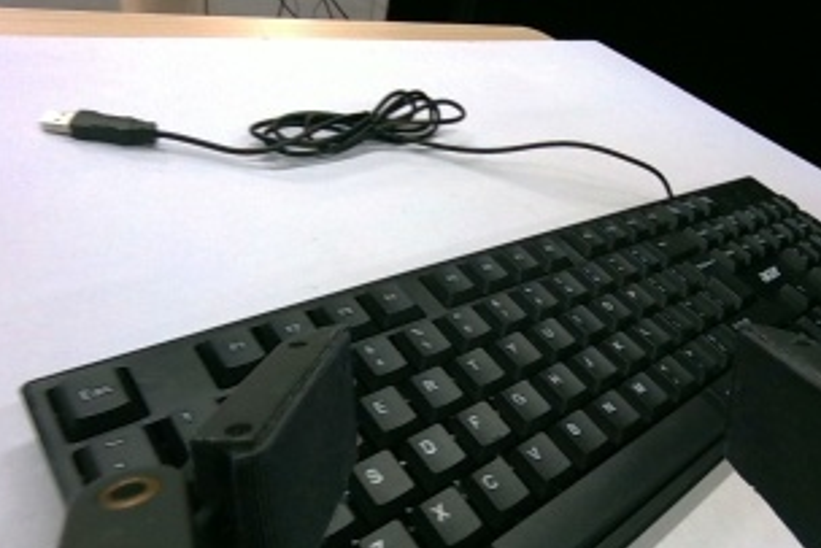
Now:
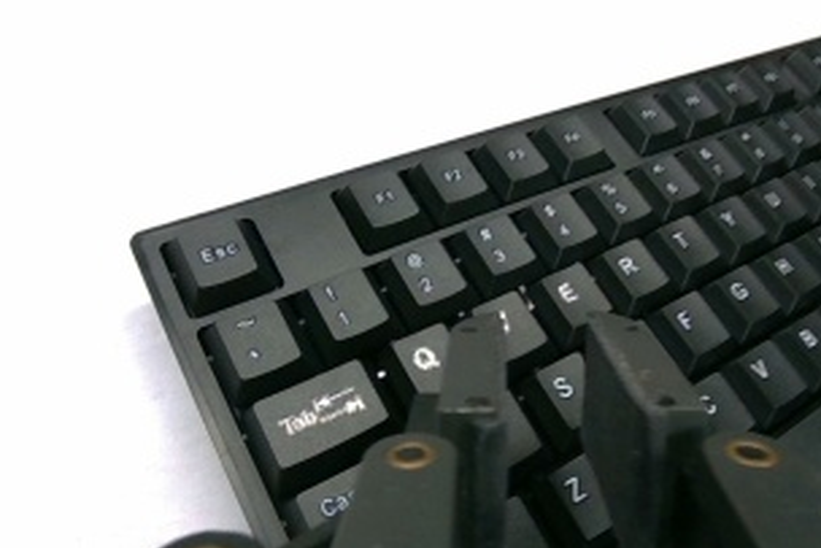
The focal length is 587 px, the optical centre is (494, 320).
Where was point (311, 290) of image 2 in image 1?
[173, 417]
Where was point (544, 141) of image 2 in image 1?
[368, 301]
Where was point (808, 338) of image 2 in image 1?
[573, 429]
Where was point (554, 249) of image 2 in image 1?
[372, 376]
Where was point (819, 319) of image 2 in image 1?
[582, 415]
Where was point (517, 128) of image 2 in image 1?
[347, 293]
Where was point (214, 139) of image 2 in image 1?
[102, 313]
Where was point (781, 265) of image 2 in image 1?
[553, 378]
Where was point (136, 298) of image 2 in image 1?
[19, 438]
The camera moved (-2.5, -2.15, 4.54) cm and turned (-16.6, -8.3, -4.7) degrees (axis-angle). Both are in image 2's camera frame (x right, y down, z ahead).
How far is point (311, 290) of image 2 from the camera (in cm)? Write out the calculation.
Same point in image 1: (173, 417)
Lens distortion: small
Without the rotation = (173, 417) rotated by (16.6, 8.3, 4.7) degrees = (277, 223)
Disparity in y = 223 − 290 = -67 px
Pixels from centre = 223 − 320 = -97 px
Depth = (focal length × move down − pixels from centre × move ahead) / disparity = (587 × (-2.15) − (-97) × 4.54) / (-67) = (-1262.05 − (-440.38)) / (-67) = -821.67 / (-67) = 12.3 cm
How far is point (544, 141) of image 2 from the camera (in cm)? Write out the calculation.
Same point in image 1: (368, 301)
Lens distortion: small
Without the rotation = (368, 301) rotated by (16.6, 8.3, 4.7) degrees = (460, 119)
Disparity in x = 460 − 544 = -84 px
Pixels from centre = 460 − 494 = -34 px
Depth = (focal length × move right − pixels from centre × move ahead) / disparity = (587 × (-2.5) − (-34) × 4.54) / (-84) = (-1467.5 − (-154.36)) / (-84) = -1313.14 / (-84) = 15.6 cm
